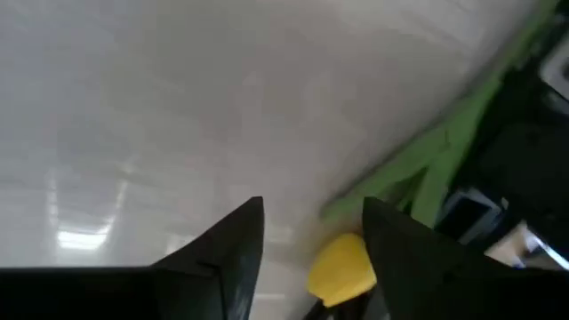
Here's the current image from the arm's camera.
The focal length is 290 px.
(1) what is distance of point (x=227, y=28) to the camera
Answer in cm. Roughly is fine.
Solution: Approx. 11 cm.
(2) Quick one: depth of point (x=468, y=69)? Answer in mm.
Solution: Approx. 144 mm.
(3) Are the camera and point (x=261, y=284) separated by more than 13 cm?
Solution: Yes.
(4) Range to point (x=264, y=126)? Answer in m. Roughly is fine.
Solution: Approx. 0.14 m.
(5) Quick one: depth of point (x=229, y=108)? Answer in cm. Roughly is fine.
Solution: Approx. 13 cm.
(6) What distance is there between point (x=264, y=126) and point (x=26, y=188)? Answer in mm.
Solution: Approx. 108 mm.
